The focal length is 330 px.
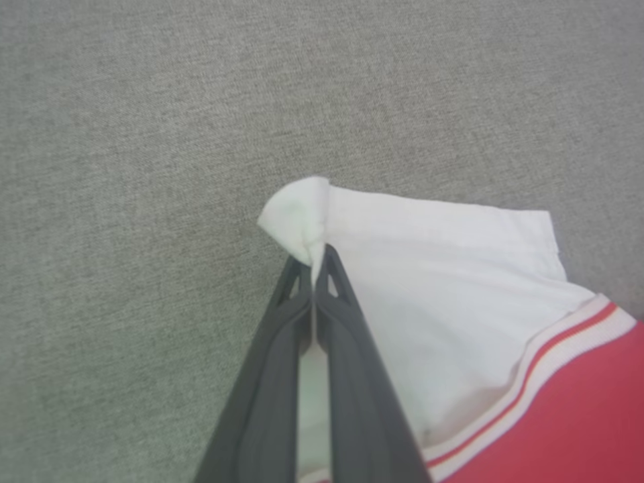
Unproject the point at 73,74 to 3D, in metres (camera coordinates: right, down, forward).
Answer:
(-0.113, -0.076, 0.143)

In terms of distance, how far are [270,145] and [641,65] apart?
235 mm

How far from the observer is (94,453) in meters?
0.118

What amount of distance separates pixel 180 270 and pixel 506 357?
0.139 m

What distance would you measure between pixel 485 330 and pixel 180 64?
181mm

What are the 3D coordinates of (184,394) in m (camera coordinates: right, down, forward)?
(-0.052, 0.057, 0.125)

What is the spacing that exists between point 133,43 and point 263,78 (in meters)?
0.064

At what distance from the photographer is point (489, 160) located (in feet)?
0.518

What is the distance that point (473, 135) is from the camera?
0.159 m

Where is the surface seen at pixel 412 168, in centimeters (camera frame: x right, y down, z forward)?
(4.2, -3.4, 15.2)

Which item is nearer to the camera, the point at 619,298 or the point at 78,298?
the point at 78,298

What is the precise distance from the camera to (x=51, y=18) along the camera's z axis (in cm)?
14.9

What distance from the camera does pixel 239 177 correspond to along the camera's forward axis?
142 millimetres

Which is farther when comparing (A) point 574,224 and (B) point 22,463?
(A) point 574,224

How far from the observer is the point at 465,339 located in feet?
0.443

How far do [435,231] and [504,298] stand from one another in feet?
0.137

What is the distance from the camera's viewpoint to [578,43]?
0.600 ft

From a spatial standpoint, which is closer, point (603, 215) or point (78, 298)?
point (78, 298)

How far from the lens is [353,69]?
16.0 cm

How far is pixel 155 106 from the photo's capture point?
14.4 cm

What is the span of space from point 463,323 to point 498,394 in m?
0.031
